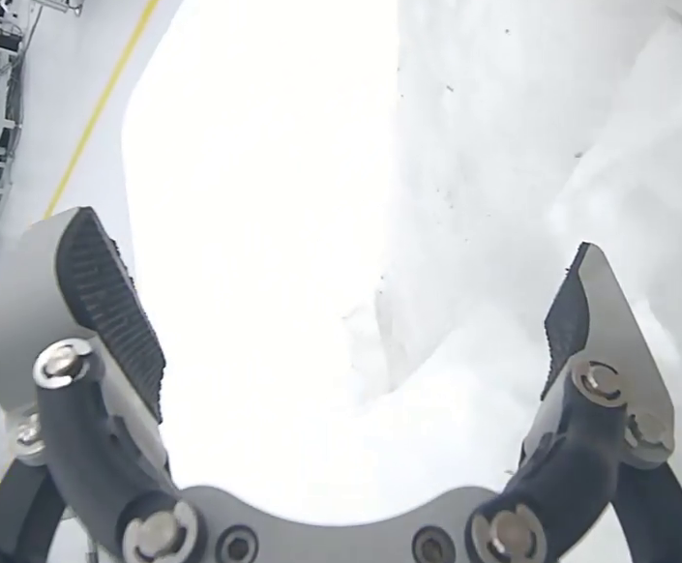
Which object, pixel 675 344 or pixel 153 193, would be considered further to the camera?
pixel 153 193

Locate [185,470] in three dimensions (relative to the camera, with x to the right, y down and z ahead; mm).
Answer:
(-119, 144, 369)

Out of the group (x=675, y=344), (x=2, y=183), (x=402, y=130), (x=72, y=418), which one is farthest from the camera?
(x=2, y=183)

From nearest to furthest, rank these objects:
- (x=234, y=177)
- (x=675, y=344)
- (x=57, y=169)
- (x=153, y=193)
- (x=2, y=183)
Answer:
1. (x=675, y=344)
2. (x=234, y=177)
3. (x=153, y=193)
4. (x=57, y=169)
5. (x=2, y=183)

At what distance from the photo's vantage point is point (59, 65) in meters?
3.10

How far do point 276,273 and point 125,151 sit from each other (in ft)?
1.04

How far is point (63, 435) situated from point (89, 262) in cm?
3.8

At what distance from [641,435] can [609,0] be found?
0.510ft

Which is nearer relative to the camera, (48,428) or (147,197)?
(48,428)

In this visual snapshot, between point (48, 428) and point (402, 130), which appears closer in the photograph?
point (48, 428)

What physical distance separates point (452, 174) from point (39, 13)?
5063 millimetres

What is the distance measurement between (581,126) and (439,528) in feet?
0.51

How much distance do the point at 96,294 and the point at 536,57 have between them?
179 mm

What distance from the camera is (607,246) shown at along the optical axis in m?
0.16

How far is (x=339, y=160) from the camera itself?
257 mm

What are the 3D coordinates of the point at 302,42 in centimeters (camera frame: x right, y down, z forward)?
(-2.5, -15.5, 28.4)

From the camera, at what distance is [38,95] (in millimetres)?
3529

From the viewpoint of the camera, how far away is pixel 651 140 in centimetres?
14.9

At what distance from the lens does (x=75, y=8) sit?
2.84m

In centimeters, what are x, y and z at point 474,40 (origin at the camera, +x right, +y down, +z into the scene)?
(6.0, -10.8, 19.6)

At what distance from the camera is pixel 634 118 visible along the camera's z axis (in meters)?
0.15

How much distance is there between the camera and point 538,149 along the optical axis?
177mm

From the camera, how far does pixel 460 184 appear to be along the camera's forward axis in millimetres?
201
